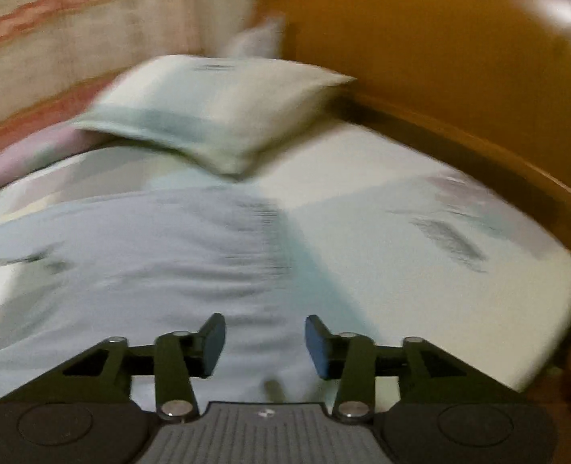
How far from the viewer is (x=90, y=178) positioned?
56.6 cm

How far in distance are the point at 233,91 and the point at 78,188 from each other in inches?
15.31

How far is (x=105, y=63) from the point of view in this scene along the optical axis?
5.775ft

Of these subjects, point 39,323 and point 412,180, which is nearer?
point 39,323

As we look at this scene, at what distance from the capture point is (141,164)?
1.905 feet

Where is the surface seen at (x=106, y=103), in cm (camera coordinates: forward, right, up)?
(68.2, -49.9, 37.6)

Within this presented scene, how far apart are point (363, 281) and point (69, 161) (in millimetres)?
918

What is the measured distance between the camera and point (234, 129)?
0.463 m

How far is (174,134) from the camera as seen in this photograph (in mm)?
551

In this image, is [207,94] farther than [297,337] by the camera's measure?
Yes

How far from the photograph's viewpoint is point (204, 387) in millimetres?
179

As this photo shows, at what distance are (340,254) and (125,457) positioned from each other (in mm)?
274

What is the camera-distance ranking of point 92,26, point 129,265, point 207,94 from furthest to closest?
point 92,26
point 207,94
point 129,265

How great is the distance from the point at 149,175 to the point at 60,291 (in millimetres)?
313

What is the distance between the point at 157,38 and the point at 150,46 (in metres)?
0.089

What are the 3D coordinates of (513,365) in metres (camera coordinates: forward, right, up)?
(0.172, 0.189, -0.103)

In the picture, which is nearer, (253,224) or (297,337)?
(297,337)

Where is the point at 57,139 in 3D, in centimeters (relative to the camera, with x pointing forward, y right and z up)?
(73.7, -73.7, 32.1)

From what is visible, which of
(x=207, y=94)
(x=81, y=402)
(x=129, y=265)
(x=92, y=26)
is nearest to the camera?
(x=81, y=402)

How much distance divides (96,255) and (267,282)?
0.764 ft

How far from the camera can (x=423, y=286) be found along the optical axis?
24.9cm

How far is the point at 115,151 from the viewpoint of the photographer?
709 mm

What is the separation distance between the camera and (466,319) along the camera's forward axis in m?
0.215
